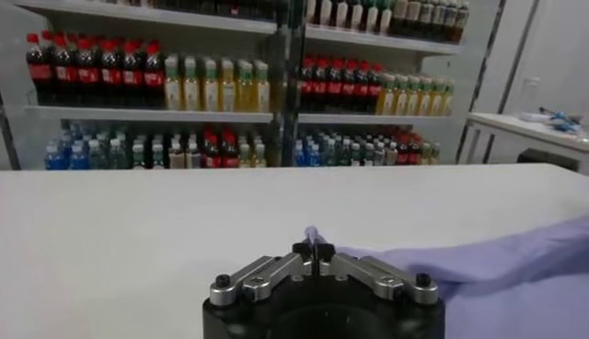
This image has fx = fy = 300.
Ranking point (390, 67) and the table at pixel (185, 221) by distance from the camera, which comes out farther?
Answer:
Point (390, 67)
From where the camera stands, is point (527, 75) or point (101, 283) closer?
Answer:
Point (101, 283)
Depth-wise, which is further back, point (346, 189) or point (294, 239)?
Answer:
Point (346, 189)
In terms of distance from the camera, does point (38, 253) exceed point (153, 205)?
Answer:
No
